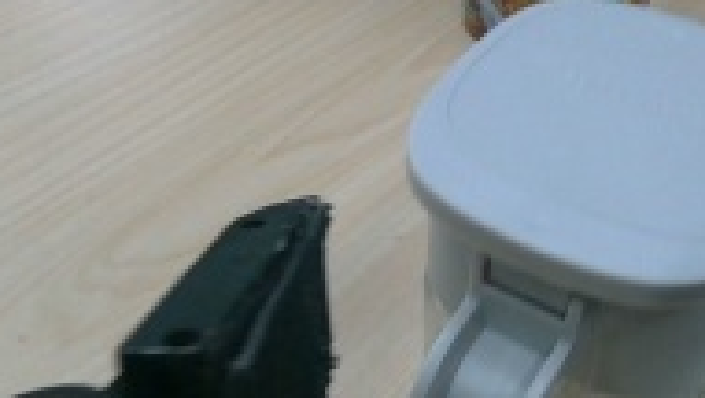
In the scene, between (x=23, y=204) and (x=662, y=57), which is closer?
(x=662, y=57)

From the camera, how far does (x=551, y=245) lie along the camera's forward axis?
5.11 inches

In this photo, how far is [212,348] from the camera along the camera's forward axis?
0.072 meters

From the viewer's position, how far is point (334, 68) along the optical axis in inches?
14.76

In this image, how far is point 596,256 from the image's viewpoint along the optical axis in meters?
0.127

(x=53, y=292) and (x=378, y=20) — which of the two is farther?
(x=378, y=20)

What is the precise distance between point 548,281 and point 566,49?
5.9cm

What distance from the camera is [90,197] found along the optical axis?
1.040 ft

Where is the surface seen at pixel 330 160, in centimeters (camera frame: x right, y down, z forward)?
(-0.7, -1.6, 32.6)

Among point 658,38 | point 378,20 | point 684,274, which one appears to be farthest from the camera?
point 378,20

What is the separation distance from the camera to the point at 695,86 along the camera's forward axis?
0.157m

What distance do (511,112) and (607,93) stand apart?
0.021 metres

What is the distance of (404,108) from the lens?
13.76 inches

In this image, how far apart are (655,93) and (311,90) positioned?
22.2 centimetres

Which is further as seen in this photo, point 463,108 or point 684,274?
point 463,108

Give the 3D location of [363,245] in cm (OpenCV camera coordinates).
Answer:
(0.5, 1.6, 29.1)

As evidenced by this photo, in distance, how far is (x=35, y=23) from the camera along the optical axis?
0.409m

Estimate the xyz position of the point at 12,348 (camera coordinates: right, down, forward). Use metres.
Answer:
(-0.101, 0.046, 0.268)

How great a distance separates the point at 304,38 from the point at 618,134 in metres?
0.264

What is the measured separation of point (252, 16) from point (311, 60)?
50 mm

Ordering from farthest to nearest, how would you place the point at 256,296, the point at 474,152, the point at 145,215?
the point at 145,215 → the point at 474,152 → the point at 256,296

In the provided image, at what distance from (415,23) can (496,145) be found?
0.267m

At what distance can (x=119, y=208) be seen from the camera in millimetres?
312
